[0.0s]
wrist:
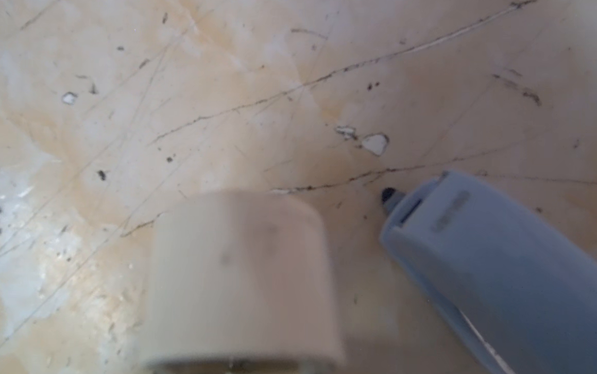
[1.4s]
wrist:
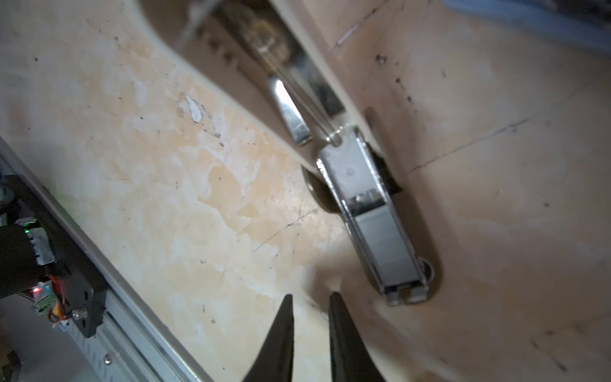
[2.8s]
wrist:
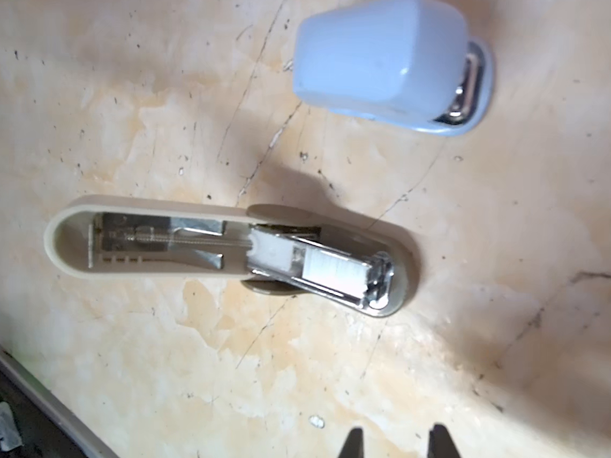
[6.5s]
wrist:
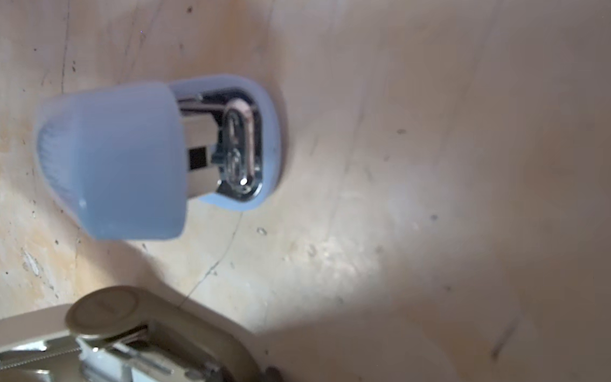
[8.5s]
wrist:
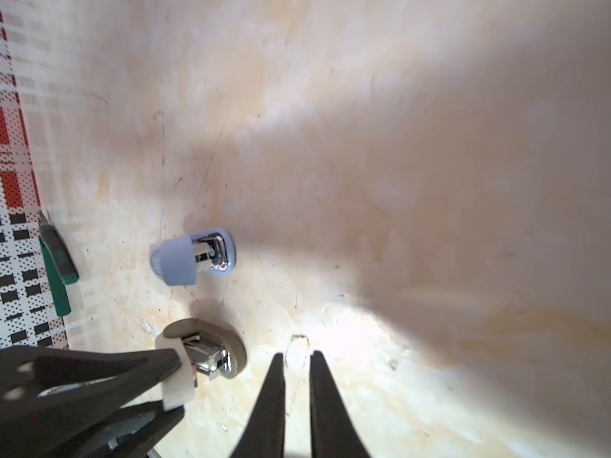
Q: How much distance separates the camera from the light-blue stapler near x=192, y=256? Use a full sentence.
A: As far as I can tell, the light-blue stapler near x=192, y=256 is 137mm from the camera.
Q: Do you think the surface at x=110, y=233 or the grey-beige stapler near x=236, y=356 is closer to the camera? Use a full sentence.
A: In the comparison between the surface at x=110, y=233 and the grey-beige stapler near x=236, y=356, the closer to the camera is the grey-beige stapler near x=236, y=356.
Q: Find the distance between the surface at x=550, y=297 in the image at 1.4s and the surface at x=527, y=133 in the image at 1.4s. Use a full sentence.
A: The segment joining the surface at x=550, y=297 in the image at 1.4s and the surface at x=527, y=133 in the image at 1.4s has a length of 50mm.
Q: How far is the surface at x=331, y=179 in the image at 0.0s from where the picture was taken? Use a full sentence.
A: Looking through the camera, the surface at x=331, y=179 in the image at 0.0s is about 104mm away.
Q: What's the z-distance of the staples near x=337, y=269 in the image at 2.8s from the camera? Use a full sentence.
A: The staples near x=337, y=269 in the image at 2.8s appears at a camera distance of 126mm.
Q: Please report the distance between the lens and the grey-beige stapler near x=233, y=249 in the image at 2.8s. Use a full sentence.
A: Measured from the camera, the grey-beige stapler near x=233, y=249 in the image at 2.8s is 144mm away.
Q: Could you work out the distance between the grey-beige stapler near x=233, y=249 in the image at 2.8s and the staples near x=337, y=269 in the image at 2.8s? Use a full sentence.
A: The distance from the grey-beige stapler near x=233, y=249 in the image at 2.8s to the staples near x=337, y=269 in the image at 2.8s is 42mm.
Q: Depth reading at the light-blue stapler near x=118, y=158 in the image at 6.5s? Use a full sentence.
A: Relative to the camera, the light-blue stapler near x=118, y=158 in the image at 6.5s sits at a depth of 50mm.
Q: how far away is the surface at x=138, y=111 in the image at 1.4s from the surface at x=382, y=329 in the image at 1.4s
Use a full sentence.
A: A straight line from the surface at x=382, y=329 in the image at 1.4s to the surface at x=138, y=111 in the image at 1.4s would be 187mm long.
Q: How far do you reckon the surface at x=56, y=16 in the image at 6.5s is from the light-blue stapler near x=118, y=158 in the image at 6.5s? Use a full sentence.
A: In the real scene, the surface at x=56, y=16 in the image at 6.5s and the light-blue stapler near x=118, y=158 in the image at 6.5s are separated by 98mm, point to point.
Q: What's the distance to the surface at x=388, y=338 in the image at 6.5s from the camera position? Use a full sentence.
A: From where the picture was taken, the surface at x=388, y=338 in the image at 6.5s is about 77mm away.
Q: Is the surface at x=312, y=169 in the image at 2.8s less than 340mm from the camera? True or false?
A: True
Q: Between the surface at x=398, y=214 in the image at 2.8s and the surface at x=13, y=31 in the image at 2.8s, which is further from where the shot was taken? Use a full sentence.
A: Between the surface at x=13, y=31 in the image at 2.8s and the surface at x=398, y=214 in the image at 2.8s, the more distant from the lens is the surface at x=13, y=31 in the image at 2.8s.
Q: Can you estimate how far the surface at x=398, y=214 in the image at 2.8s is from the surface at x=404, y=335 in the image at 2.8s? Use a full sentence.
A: Going straight from the surface at x=404, y=335 in the image at 2.8s to the surface at x=398, y=214 in the image at 2.8s covers 43mm.
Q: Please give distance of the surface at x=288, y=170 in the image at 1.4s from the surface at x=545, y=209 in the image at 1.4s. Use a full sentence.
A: The distance separating the surface at x=288, y=170 in the image at 1.4s and the surface at x=545, y=209 in the image at 1.4s is roughly 91mm.
